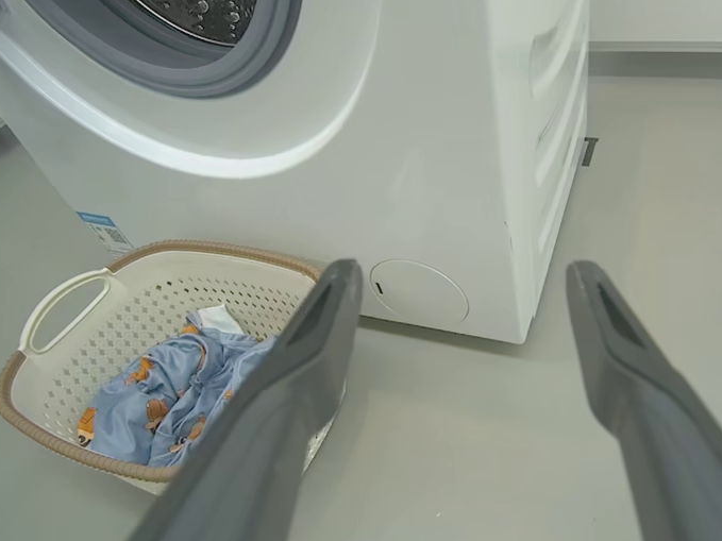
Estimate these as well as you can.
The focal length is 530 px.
Question: I'm trying to tell which is farther from the camera, the spot at (365,537) or the basket at (146,291).
A. the spot at (365,537)
B. the basket at (146,291)
Answer: B

Question: Based on this photo, what's the distance between the spot at (518,457) and the basket at (146,291)?
A. 46 cm
B. 140 cm
C. 80 cm
Answer: A

Question: Would you say the clothes at (167,388) lies more than 80 cm from where the camera is?
A. Yes
B. No
Answer: B

Question: Determine whether the spot at (353,39) or the spot at (274,96) is closer to the camera.
A. the spot at (353,39)
B. the spot at (274,96)
Answer: A

Question: Camera-to-spot at (539,30) range?
A. 25 cm
B. 8 cm
C. 44 cm
D. 14 cm
Answer: C

Question: Please report the distance between the lens and the spot at (564,135).
A. 62 cm
B. 38 cm
C. 100 cm
Answer: A

Question: Estimate the distance that separates the clothes at (167,388) and the spot at (564,135).
A. 26 cm
B. 54 cm
Answer: B

